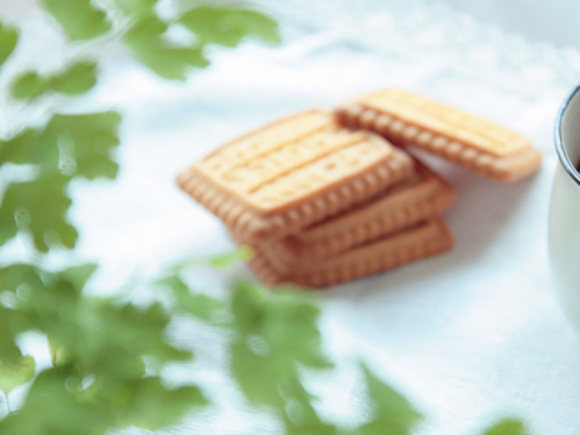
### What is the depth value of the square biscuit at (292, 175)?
About 15.5in.

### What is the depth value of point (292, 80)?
About 18.1in.

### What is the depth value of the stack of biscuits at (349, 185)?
About 15.3in.

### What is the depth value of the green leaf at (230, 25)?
About 10.7in.

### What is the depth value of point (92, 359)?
About 9.8in.

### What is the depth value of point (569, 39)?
About 19.3in.

